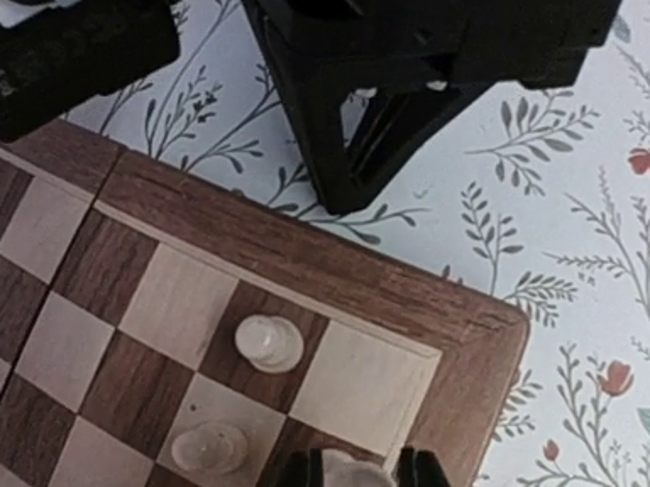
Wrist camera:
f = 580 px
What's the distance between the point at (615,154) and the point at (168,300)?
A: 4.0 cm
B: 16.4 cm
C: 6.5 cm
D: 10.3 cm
B
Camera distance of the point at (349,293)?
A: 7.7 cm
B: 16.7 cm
B
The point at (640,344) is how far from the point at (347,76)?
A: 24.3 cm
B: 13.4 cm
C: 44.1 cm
B
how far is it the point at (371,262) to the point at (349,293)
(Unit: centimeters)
1.1 cm
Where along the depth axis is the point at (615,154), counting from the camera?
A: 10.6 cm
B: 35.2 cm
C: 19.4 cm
C
